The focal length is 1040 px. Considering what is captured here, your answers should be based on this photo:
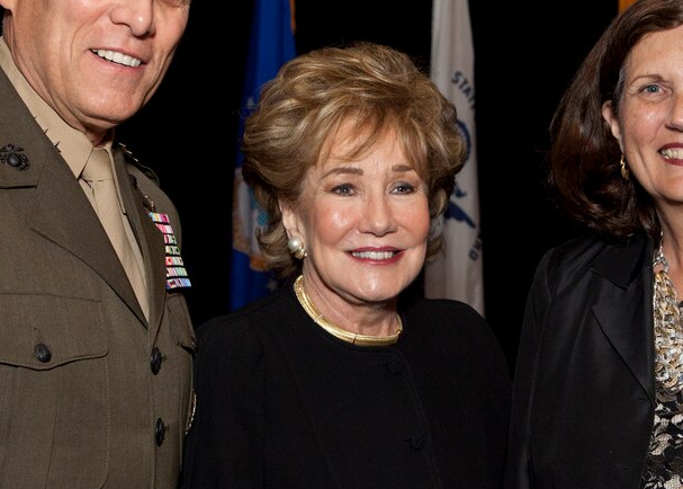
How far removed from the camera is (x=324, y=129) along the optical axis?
1.98 m

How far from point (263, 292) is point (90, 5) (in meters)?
2.88

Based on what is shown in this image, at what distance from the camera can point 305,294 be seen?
207 cm

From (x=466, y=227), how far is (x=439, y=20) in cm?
98

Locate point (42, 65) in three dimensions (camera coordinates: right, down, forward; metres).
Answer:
(-0.47, -0.28, 1.67)

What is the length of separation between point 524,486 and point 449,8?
3.41 m

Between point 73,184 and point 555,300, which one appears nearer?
point 73,184

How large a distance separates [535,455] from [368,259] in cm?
47

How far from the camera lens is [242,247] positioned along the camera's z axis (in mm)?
4367

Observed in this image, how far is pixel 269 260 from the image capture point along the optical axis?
7.11 feet

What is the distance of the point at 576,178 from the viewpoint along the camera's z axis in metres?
2.09

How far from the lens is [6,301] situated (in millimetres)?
1455

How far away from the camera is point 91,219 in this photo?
1627mm

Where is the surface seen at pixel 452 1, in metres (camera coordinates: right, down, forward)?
(0.53, -1.16, 4.96)

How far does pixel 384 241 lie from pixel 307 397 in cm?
32

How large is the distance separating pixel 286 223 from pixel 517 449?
633 millimetres

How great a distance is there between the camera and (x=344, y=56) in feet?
6.77

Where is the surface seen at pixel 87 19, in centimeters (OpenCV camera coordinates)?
(-39, -35, 164)

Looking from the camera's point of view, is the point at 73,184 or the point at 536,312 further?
the point at 536,312

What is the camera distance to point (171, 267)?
185 centimetres

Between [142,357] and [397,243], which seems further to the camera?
[397,243]
